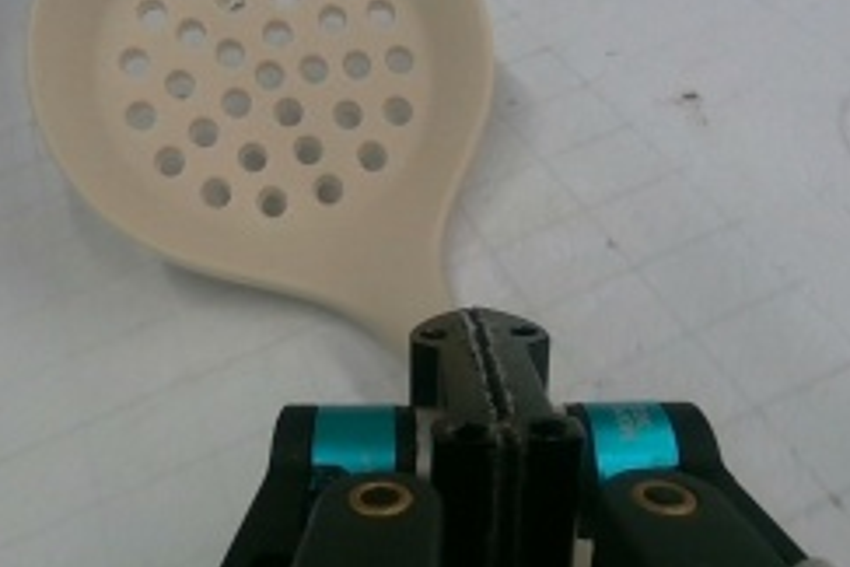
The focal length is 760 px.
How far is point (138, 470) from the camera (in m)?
0.145
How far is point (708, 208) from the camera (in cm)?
15.9
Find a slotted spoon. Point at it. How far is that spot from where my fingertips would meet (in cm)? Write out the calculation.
Where the fingertips would meet: at (454, 407), depth ≈ 11.2 cm
Slotted spoon: at (264, 61), depth ≈ 17.1 cm
Forward = object depth - fingertip depth = 17.1 - 11.2 = 5.9 cm
Right of the fingertips ≈ -3.8 cm
Down from the fingertips ≈ -7.4 cm
Straight-line distance = √(forward² + right² + down²) = √(5.9² + (-3.8)² + (-7.4)²) = 10.2 cm
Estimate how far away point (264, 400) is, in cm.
14.9
